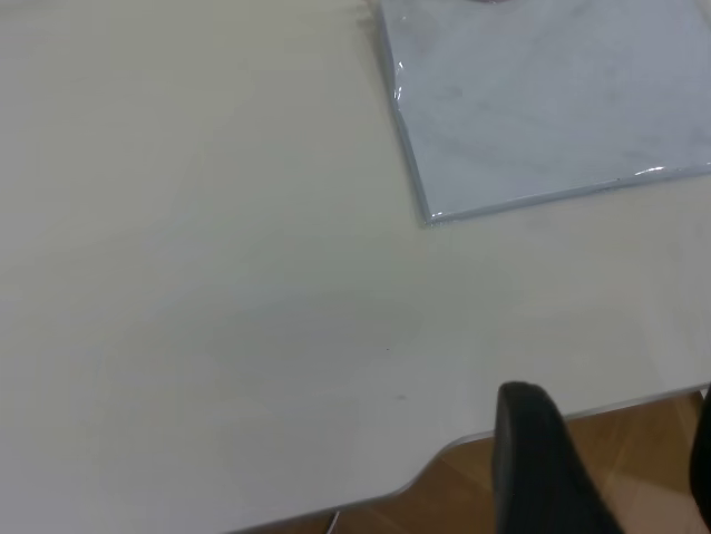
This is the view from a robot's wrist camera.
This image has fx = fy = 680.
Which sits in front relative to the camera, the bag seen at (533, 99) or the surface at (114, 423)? surface at (114, 423)
